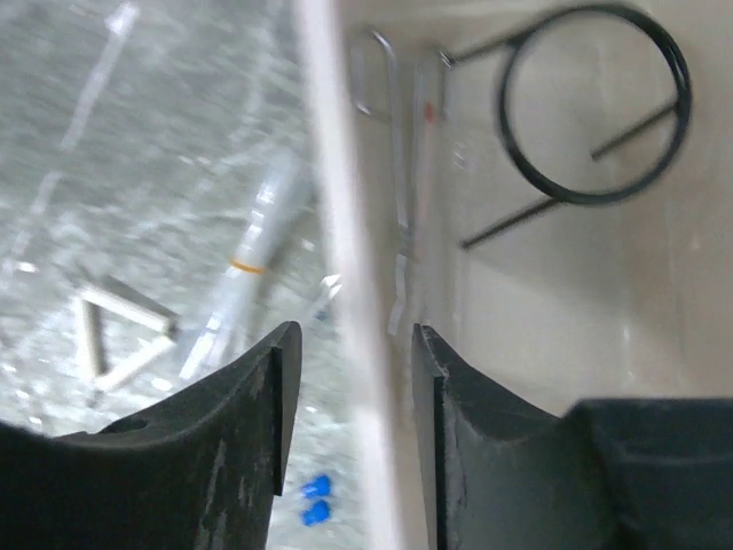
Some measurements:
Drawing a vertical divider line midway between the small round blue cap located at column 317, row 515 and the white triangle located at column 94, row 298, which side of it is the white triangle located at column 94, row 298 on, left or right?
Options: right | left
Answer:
left
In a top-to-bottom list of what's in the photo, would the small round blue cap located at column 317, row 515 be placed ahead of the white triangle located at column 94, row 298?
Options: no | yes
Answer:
no
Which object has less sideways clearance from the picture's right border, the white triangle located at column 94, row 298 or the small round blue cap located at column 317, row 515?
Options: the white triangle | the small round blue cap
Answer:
the small round blue cap
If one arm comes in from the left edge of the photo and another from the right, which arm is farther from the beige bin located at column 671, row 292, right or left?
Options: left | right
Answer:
left
